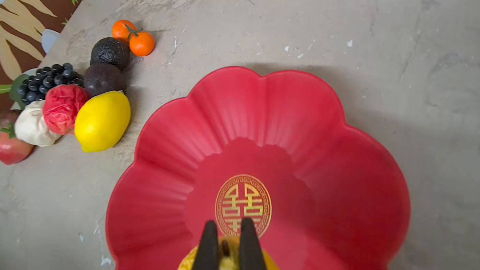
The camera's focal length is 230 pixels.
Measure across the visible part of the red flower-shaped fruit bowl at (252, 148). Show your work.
True size ~ 25.4 cm
Edges: (114, 188), (407, 188)
Size in pixels = 407 - 114 = 293 px
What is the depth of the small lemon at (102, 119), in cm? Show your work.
True size ~ 6.9 cm
Edges: (93, 97), (113, 145)
Size in pixels = sqrt((113 - 93)**2 + (145 - 97)**2) = 52 px
Depth = focal length * true size / size in pixels = 230 * 6.9 / 52 = 30.5 cm
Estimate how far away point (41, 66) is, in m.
0.579
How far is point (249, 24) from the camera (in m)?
0.344
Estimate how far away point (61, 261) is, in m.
0.294
